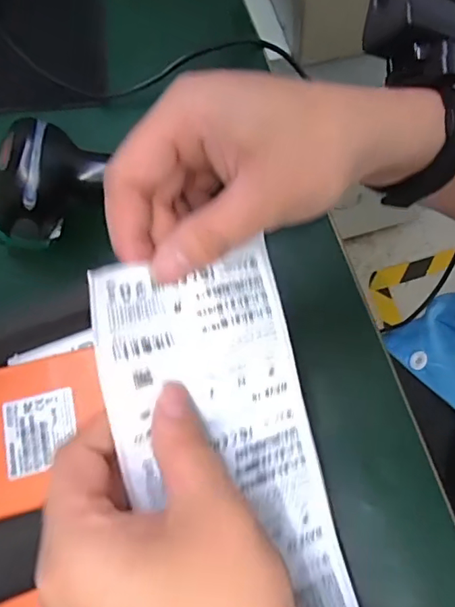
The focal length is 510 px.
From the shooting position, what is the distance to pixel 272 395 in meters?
0.236

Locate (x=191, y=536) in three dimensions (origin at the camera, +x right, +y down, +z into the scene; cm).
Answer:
(-0.8, 7.6, 17.2)

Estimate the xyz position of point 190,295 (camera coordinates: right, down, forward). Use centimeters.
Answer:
(-1.1, -0.2, 22.6)

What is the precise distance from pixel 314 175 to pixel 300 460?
0.426 ft

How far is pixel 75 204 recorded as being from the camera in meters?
0.365

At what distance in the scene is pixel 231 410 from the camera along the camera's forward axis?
0.746 ft

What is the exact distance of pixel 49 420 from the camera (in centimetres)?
30.2

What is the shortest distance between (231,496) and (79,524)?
4.7 centimetres

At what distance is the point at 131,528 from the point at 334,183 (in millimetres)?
150

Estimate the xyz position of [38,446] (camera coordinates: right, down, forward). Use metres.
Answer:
(-0.092, 0.077, 0.297)

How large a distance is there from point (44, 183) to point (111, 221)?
154mm

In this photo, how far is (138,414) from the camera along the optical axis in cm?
21.1

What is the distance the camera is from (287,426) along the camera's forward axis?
0.777 ft

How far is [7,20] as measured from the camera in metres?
0.463

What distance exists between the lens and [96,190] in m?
0.360

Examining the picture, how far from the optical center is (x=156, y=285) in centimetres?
22.2
